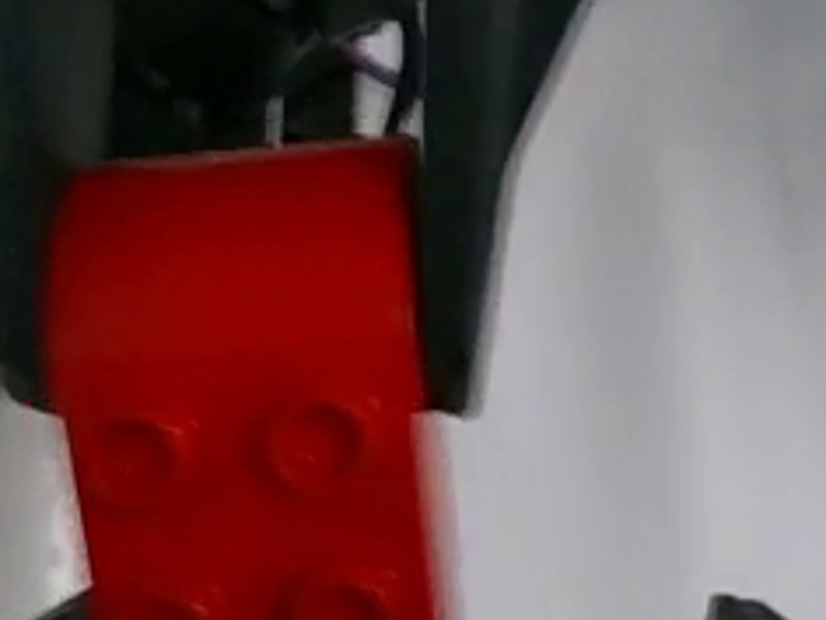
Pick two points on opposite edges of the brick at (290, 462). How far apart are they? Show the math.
Real size ≈ 3.0 cm
Endpoints: (76, 482), (428, 450)
Size in the image = √((428 − 76)² + (482 − 450)²) = 353 px
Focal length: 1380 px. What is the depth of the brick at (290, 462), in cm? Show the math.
Distance = focal length × real size / size in the image = 1380 × 3.0 / 353 = 11.7 cm
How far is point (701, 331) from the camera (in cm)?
63.3
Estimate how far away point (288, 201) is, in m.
0.119
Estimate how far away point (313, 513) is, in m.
0.118
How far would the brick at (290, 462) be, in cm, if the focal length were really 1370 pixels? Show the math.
Distance = focal length × real size / size in the image = 1370 × 3.0 / 353 = 11.6 cm
